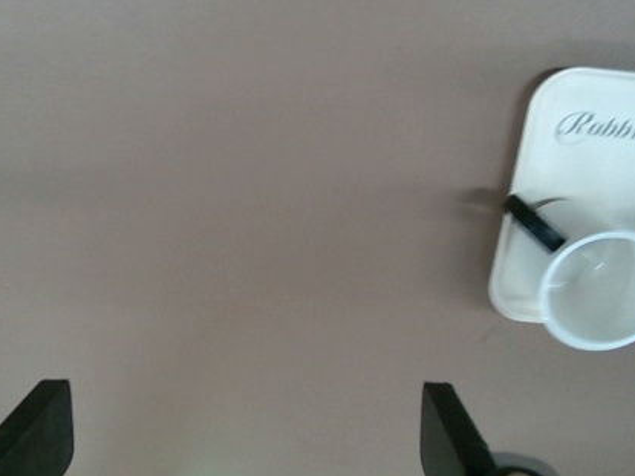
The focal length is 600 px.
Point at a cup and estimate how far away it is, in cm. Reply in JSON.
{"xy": [606, 286], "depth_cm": 49.6}
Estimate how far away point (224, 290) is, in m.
0.54
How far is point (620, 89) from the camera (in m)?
0.46
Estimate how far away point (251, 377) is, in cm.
56.6
